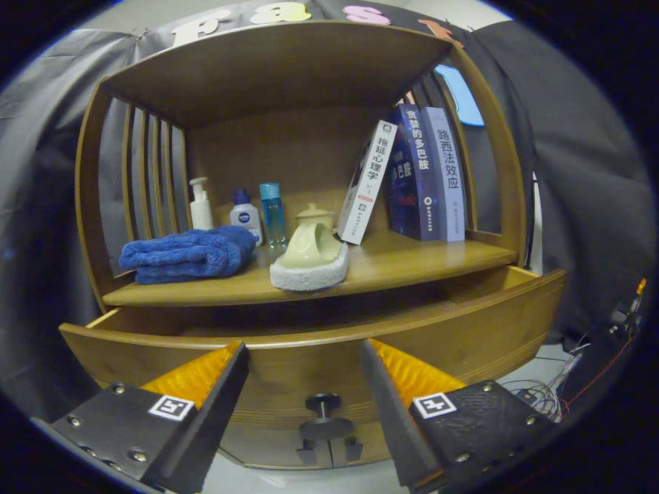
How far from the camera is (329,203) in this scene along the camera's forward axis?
563 millimetres

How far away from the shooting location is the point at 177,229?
17.00 inches

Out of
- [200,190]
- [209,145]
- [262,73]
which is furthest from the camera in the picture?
[209,145]

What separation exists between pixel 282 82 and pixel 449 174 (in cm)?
36.4

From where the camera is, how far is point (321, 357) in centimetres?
13.9

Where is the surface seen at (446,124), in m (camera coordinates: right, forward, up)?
(0.192, 0.312, 0.226)

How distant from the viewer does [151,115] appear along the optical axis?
0.33 metres

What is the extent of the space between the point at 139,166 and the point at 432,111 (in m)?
0.51

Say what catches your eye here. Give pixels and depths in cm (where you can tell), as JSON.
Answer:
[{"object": "cabinet", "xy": [302, 59]}, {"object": "pale ceramic pot", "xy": [313, 244], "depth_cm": 21.8}, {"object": "clear blue bottle", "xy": [273, 214]}, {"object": "wooden drawer", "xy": [310, 359], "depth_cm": 13.8}, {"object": "countertop", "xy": [413, 263], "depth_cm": 25.9}, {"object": "folded blue towel", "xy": [189, 255], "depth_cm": 25.2}]

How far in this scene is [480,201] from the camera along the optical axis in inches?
26.80

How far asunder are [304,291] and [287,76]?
437mm

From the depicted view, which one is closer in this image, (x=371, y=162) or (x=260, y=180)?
(x=371, y=162)

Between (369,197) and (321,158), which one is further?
(321,158)

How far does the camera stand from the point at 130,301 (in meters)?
0.21

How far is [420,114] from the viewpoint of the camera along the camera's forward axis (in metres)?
0.33

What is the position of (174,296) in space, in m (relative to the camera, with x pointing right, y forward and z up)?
(-0.166, 0.221, -0.060)

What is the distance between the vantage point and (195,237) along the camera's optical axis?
262mm

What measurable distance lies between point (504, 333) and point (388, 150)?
34.9cm
